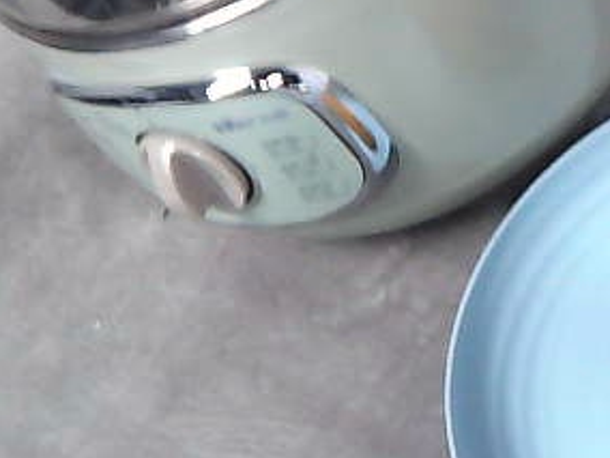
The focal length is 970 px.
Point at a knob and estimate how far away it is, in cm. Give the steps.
Position in the image: (196, 177)
Endpoints: (142, 161), (251, 193)
Size in the image = sqrt((251 - 142)**2 + (193 - 161)**2) = 114 px
True size ~ 3.7 cm
Depth = focal length * true size / size in the image = 970 * 3.7 / 114 = 31.5 cm
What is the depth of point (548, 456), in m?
0.311
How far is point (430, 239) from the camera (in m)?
0.373
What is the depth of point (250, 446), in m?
0.374
